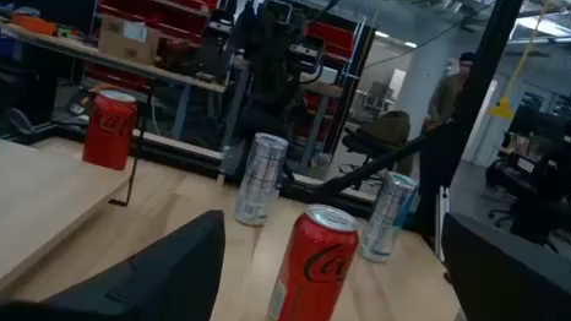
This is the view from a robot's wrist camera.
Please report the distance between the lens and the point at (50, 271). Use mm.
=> 385
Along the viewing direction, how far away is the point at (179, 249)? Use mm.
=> 78
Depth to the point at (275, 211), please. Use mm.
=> 698
